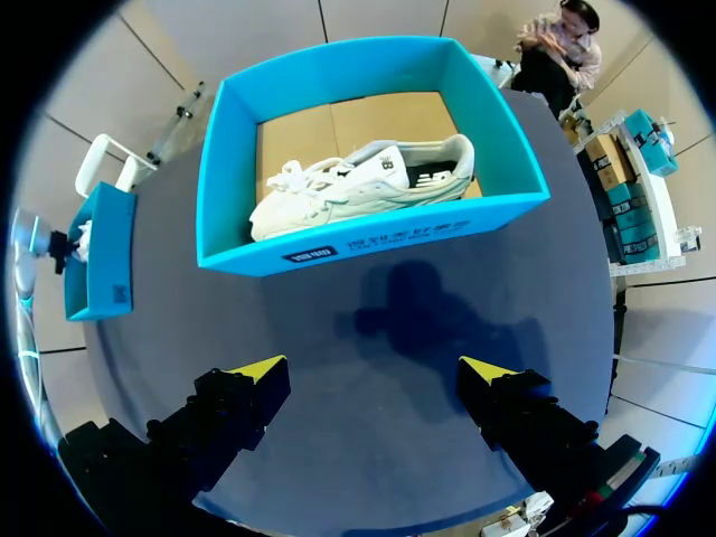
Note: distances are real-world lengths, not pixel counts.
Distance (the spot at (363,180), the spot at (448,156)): 12.3 centimetres.
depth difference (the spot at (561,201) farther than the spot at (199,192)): 13.5 centimetres.
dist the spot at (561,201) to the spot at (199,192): 56.8 centimetres.
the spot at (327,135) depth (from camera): 33.8 centimetres.
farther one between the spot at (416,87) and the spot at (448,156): The spot at (416,87).
